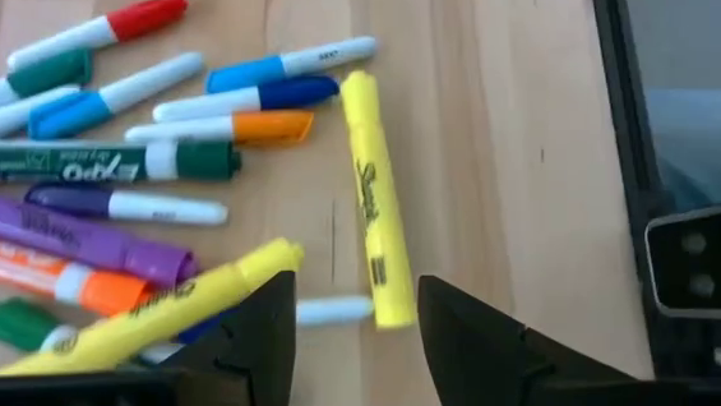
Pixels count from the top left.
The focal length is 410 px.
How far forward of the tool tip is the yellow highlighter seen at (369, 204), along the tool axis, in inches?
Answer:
3.1 inches.
